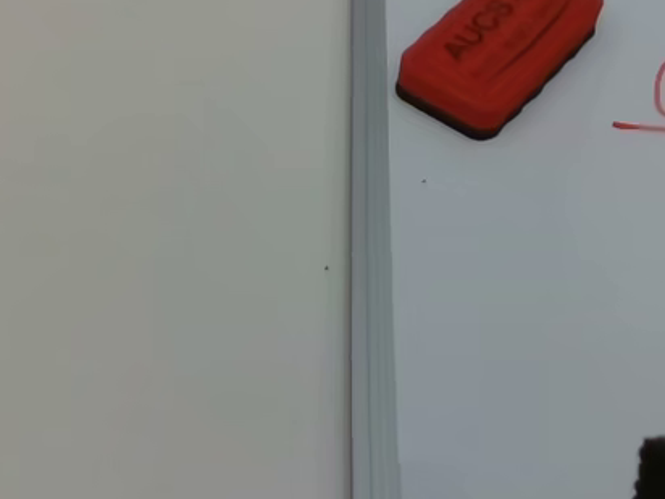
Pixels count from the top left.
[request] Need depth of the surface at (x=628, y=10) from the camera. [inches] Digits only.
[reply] 20.8
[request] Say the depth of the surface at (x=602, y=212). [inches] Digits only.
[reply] 17.4
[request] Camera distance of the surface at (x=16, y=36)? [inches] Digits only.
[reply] 19.4
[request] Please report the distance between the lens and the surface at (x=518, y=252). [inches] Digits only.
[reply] 16.8
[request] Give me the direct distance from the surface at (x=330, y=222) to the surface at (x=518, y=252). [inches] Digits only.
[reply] 3.2
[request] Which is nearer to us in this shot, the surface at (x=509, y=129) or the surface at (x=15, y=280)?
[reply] surface at (x=15, y=280)
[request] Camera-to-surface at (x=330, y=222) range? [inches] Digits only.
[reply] 17.0
